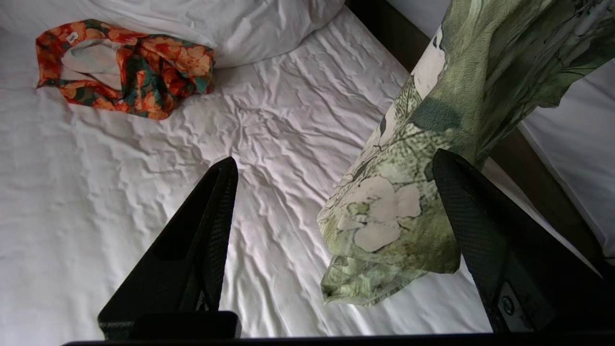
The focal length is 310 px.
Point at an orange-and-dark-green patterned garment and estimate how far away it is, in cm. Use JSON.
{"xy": [118, 68], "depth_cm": 77.2}
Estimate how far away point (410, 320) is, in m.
0.589
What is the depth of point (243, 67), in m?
0.935
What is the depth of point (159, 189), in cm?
69.2
